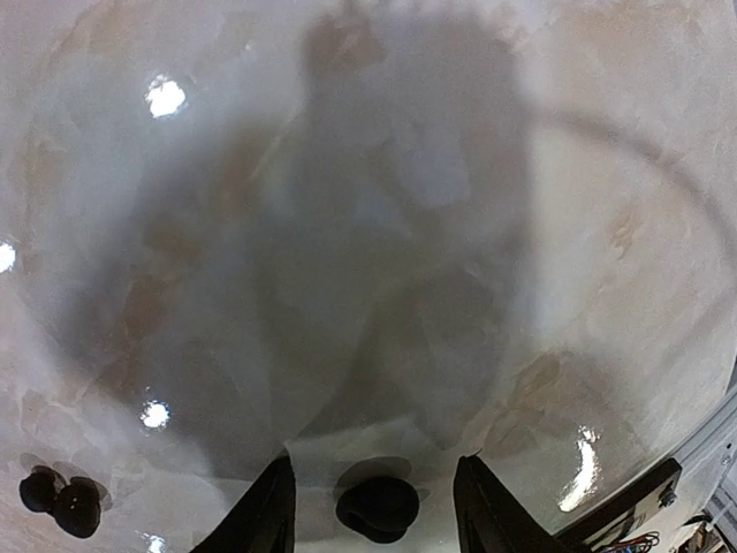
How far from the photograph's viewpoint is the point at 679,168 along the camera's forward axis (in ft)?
0.265

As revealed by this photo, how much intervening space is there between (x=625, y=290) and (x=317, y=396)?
3.38 inches

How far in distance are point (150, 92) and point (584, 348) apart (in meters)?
0.117

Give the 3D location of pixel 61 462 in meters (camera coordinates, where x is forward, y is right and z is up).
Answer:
(0.079, -0.088, -0.053)

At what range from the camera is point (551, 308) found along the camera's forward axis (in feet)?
0.290

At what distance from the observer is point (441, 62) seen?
0.061 metres

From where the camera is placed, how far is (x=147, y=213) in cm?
6.1

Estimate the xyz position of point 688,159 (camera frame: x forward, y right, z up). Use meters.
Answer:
(0.080, 0.087, 0.032)

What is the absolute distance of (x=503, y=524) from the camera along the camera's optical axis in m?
0.060

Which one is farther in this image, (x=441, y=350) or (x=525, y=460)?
(x=525, y=460)

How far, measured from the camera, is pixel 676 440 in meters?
0.152

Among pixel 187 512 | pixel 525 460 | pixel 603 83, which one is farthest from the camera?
pixel 525 460

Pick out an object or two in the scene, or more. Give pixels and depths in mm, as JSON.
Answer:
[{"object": "black earbud", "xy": [379, 505], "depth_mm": 94}]

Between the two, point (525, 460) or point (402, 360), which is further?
point (525, 460)

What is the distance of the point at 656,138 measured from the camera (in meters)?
0.076

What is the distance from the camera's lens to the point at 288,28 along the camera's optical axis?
54 millimetres

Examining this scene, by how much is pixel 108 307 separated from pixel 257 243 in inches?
1.33

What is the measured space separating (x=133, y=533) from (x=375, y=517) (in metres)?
0.085
